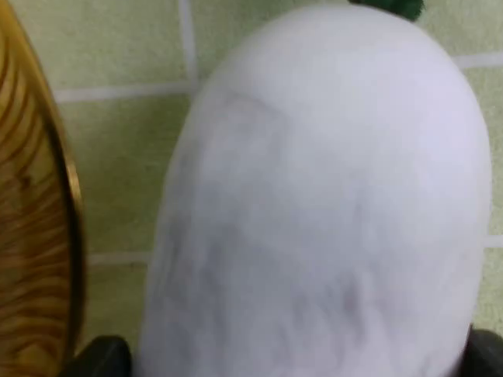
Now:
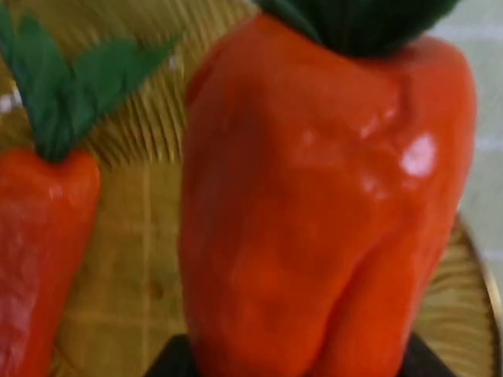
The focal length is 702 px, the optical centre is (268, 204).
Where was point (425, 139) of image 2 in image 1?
moved
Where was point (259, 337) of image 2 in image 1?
moved
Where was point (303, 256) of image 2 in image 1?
moved
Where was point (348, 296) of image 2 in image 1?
moved
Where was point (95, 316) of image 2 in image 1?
out of view
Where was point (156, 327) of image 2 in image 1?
out of view
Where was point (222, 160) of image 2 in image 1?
moved
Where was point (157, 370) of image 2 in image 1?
on the gripper
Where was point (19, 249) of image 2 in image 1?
out of view
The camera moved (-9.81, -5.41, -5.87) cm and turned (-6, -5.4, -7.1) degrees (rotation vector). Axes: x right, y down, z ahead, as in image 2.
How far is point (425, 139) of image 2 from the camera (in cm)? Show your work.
Match in image 1: it moved, so can't triangulate
Depth by eye ≈ 7.8 cm
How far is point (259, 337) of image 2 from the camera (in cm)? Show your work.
Match in image 1: it moved, so can't triangulate
Depth by eye ≈ 8.5 cm
